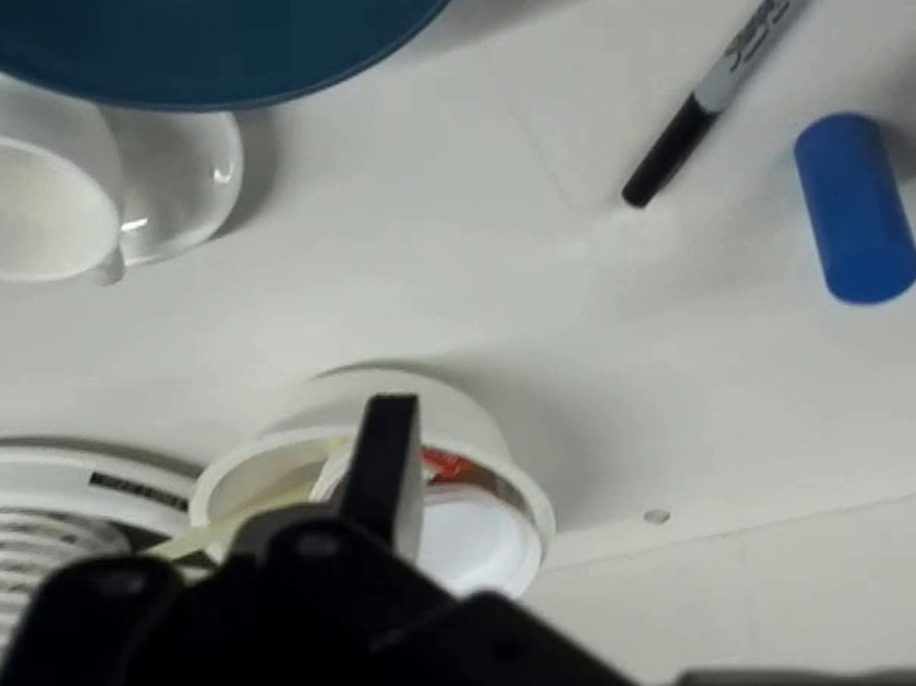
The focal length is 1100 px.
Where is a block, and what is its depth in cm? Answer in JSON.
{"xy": [858, 209], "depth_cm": 34.7}
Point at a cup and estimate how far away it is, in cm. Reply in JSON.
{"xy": [33, 117], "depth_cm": 31.2}
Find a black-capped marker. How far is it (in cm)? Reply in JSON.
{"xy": [762, 30], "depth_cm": 33.6}
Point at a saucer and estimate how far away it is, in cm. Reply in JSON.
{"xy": [176, 177], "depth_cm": 37.1}
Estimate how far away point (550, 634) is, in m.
0.094
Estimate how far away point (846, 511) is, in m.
0.555
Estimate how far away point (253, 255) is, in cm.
42.3
